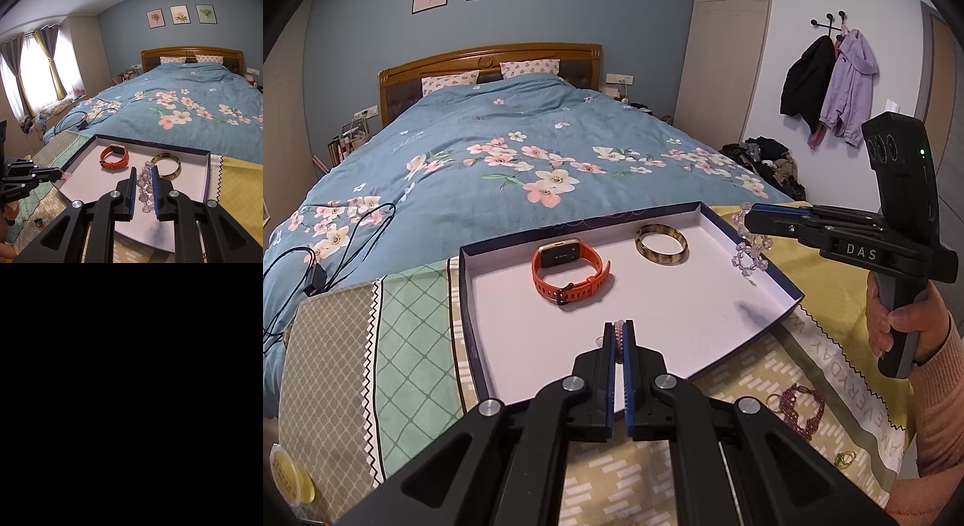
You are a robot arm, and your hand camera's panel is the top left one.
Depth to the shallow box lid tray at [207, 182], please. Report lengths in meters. 0.157 m
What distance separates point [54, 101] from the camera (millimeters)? 2186 mm
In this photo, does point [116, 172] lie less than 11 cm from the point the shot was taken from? Nope
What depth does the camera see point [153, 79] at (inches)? 52.0 in
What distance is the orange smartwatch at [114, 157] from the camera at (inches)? 11.6 in
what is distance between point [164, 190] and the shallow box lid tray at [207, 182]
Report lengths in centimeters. 12.7 cm
